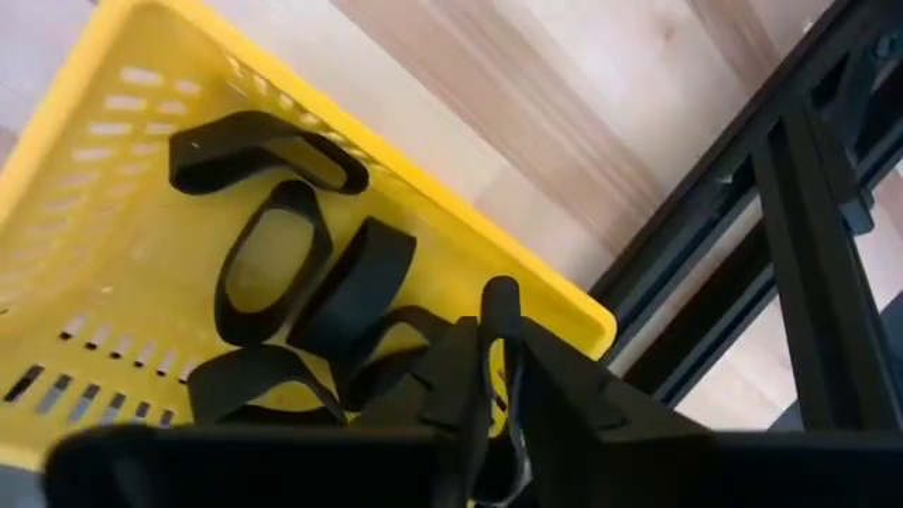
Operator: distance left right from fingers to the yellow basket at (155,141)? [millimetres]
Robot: left by 96
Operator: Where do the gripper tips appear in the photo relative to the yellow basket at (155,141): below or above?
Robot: below
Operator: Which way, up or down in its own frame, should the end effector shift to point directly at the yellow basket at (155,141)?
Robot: up
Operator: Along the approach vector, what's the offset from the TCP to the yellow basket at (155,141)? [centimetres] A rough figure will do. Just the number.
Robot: 4
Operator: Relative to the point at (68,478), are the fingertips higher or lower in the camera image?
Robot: higher
